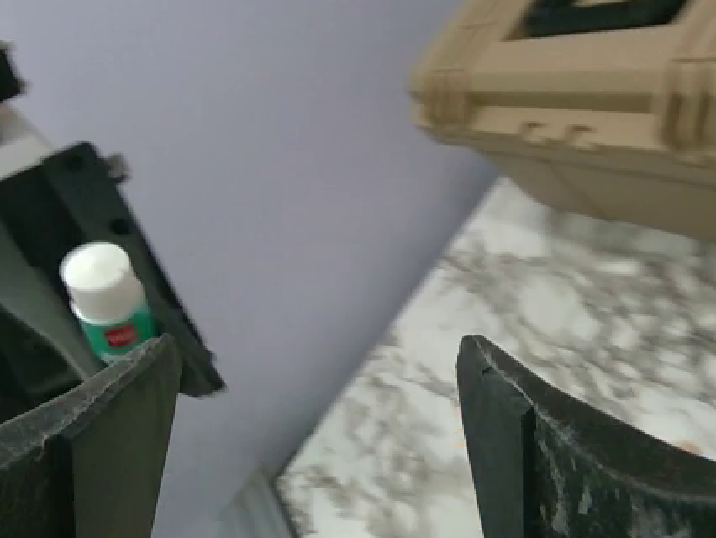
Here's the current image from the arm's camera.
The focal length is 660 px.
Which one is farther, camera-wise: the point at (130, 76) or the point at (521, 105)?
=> the point at (130, 76)
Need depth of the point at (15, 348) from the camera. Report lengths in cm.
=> ~23.7cm
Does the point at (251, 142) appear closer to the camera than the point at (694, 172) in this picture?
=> no
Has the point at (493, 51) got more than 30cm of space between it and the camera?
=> yes
